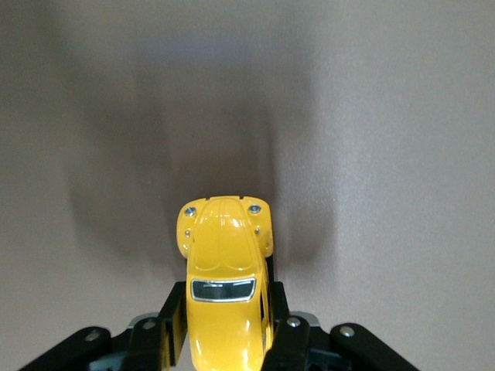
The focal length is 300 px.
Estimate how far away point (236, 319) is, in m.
0.127
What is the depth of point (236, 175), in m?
0.153
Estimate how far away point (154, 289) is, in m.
0.169
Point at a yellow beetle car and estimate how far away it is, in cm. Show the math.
Position in the image: (224, 232)
Endpoints: (186, 283), (267, 283)
Span in the image = 267 − 186 = 81 px
True span ≈ 3.6 cm
Distance = focal length × true span / span in the image = 300 × 3.6 / 81 = 13.3 cm
